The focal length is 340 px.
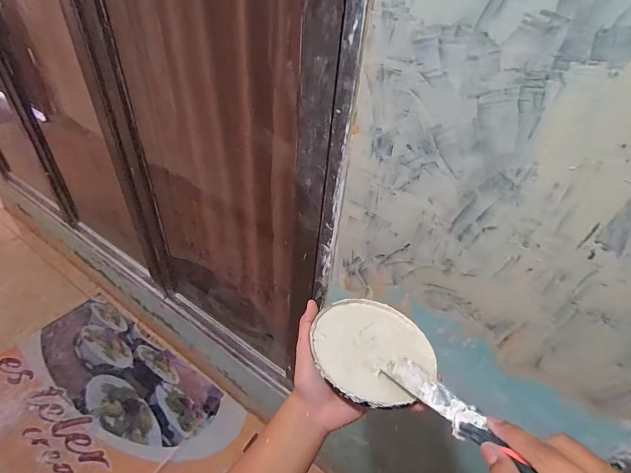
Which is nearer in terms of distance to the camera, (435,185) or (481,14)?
(481,14)

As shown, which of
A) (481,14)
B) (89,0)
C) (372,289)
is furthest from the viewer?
(89,0)

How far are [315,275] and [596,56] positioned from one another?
0.593 meters

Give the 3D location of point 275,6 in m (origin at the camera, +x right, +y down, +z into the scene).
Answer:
(-0.092, -0.523, 0.785)

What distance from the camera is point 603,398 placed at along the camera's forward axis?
51.9 centimetres

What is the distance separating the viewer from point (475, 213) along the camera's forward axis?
49.6cm

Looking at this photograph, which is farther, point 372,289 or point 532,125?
point 372,289

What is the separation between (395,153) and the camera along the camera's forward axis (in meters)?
0.521

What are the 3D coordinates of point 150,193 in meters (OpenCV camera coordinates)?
(-0.536, -0.138, 1.117)

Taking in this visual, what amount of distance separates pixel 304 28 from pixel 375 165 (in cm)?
22.8

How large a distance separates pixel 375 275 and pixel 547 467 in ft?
1.422

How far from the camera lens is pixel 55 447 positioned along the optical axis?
1285mm

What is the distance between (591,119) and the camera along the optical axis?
14.60 inches

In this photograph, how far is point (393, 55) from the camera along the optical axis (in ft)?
1.486

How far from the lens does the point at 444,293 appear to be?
59.8cm

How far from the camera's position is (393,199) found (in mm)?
564

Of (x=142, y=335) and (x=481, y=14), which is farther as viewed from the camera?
(x=142, y=335)

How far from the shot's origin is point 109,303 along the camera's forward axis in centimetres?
176.2

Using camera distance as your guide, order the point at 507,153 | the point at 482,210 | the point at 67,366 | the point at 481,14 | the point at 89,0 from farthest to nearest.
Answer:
the point at 67,366 > the point at 89,0 > the point at 482,210 > the point at 507,153 > the point at 481,14

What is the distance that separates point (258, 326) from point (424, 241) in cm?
131.7

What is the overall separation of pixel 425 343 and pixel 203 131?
1.016 m

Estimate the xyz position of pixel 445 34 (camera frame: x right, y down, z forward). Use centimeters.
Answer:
(15.5, -24.0, 40.9)

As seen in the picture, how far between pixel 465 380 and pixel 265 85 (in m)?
0.824
